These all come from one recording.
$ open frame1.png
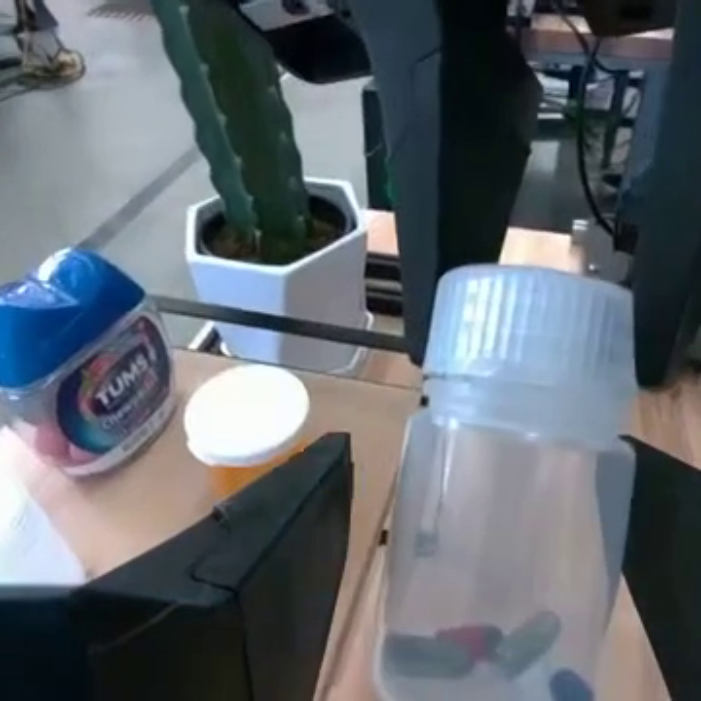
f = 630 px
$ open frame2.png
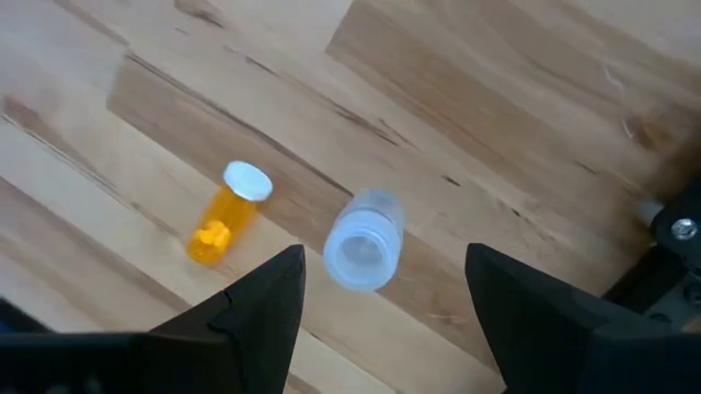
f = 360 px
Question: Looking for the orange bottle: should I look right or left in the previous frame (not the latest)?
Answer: Left.

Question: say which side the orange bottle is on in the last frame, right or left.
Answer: Left.

